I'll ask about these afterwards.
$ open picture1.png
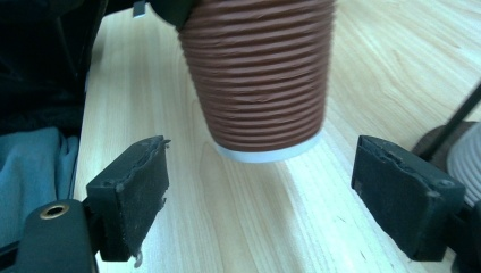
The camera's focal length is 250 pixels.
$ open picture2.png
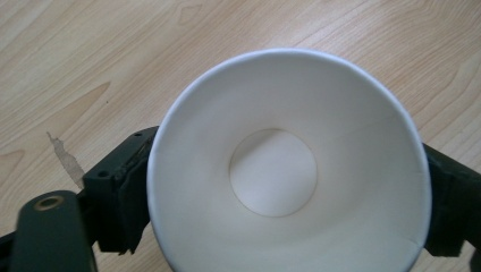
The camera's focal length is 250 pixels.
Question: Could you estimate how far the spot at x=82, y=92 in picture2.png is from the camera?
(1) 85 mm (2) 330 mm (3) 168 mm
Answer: 3

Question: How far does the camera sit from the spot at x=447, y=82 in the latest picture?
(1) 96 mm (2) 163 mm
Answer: 2

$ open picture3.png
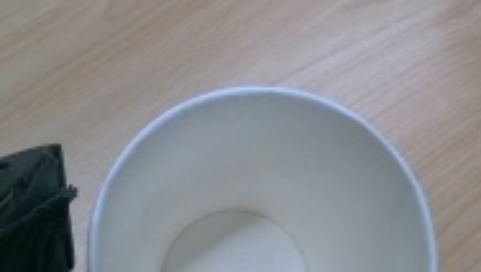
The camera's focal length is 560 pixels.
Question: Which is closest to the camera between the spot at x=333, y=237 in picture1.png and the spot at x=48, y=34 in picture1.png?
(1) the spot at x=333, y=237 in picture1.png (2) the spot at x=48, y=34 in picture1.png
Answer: 1

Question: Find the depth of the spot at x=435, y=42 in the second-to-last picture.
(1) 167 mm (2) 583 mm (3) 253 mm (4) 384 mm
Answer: 1

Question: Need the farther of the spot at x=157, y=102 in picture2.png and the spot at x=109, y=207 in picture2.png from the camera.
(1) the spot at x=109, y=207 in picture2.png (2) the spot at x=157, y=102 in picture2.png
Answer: 2

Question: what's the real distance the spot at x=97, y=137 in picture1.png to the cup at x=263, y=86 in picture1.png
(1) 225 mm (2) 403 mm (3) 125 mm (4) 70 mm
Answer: 1

